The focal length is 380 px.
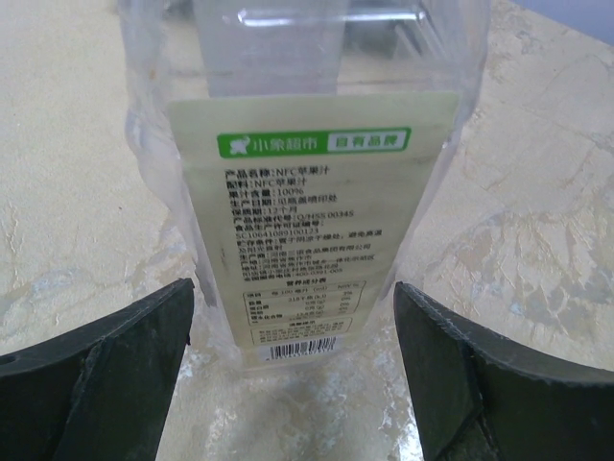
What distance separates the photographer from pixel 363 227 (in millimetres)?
110

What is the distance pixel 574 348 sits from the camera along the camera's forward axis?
0.744ft

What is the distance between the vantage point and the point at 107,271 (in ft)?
0.704

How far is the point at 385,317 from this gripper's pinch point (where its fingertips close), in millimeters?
93

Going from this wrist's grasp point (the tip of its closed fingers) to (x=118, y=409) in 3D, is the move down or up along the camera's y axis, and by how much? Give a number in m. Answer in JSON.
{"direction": "down", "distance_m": 0.019}

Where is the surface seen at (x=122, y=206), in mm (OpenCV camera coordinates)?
(-123, -17, 240)

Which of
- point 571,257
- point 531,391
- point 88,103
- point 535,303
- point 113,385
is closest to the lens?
point 531,391

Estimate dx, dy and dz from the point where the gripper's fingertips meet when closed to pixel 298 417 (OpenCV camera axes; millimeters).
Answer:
(1, 67, 37)

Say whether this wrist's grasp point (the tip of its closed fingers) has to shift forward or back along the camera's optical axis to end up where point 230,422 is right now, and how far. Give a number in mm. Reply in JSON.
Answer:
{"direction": "forward", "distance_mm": 32}

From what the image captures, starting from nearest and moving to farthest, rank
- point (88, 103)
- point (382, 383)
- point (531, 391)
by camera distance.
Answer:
point (531, 391), point (382, 383), point (88, 103)

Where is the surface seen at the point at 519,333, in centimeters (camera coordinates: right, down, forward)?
(12.6, 6.1, 22.7)

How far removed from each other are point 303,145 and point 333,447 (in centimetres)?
15.6

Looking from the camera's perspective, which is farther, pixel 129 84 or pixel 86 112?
pixel 129 84

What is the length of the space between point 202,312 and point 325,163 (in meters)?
0.148

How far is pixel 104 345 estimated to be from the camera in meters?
0.086

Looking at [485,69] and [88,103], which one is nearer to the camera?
[88,103]

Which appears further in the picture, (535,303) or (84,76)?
(84,76)

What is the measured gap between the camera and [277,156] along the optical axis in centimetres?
8.7

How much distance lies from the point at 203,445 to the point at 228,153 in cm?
15.0

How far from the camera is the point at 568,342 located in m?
0.228

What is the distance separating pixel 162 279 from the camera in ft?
0.710

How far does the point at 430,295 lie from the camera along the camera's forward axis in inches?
9.22

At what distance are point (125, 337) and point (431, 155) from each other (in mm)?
90

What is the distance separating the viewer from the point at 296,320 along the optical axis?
0.146 metres

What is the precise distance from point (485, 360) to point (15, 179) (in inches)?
11.36

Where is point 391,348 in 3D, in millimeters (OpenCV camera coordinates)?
(45, 65, 212)

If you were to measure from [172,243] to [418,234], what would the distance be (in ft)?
0.534
